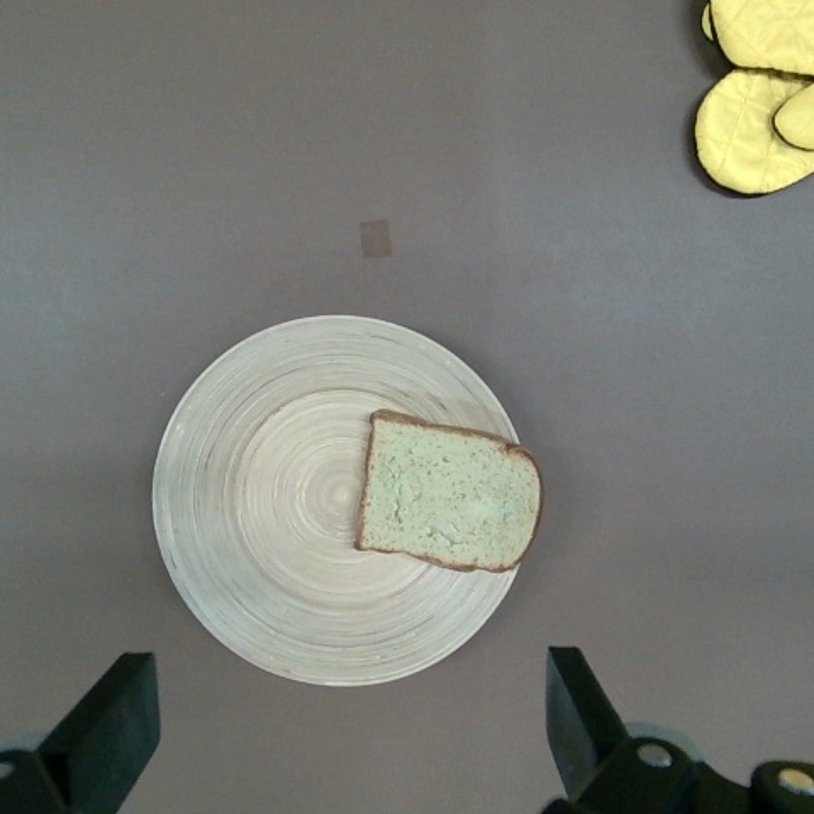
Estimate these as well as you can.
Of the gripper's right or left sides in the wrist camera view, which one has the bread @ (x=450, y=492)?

right

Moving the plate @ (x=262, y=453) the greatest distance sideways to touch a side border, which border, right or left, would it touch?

right

